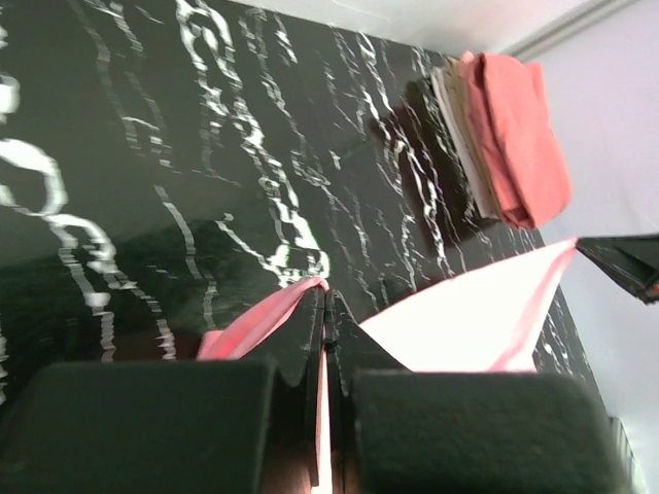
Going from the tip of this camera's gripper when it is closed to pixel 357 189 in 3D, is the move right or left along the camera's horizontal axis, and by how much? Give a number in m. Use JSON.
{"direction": "right", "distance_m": 0.025}

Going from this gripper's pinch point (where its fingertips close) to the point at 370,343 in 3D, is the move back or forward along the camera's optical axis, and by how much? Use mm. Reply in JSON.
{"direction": "back", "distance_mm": 54}

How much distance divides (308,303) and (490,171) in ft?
1.364

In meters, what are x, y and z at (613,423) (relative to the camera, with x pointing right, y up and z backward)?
(0.537, -0.329, -0.755)

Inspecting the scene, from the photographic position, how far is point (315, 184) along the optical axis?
309 millimetres

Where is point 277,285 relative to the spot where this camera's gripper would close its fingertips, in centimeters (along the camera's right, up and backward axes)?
(-3.2, -0.3, -10.7)

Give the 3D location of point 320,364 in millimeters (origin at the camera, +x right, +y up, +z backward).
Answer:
(-2, -26, -91)

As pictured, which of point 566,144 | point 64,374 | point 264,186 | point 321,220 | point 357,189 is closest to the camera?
point 64,374

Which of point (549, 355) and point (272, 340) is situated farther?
point (549, 355)

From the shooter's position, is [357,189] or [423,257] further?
[423,257]

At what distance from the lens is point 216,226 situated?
235 mm

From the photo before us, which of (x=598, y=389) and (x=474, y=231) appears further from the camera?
(x=598, y=389)

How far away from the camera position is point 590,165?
2.292 feet

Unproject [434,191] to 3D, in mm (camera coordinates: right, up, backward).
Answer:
(116, 67, -454)

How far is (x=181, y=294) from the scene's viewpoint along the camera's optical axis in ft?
0.683

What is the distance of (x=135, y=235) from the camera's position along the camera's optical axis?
19.9 cm

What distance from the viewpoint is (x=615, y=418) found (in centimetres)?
77.9

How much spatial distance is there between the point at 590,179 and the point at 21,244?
80.8cm

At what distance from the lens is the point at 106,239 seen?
18.8 cm

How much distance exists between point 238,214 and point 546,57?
2.289 ft

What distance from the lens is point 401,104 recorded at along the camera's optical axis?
0.451 metres

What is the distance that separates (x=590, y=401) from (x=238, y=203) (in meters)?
0.235

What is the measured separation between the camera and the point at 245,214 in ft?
0.828

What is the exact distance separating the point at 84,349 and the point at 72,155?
0.090 metres

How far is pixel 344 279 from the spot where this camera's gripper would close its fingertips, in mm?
155

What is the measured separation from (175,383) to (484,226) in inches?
21.57

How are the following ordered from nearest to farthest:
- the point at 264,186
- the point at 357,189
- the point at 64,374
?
the point at 64,374 → the point at 264,186 → the point at 357,189
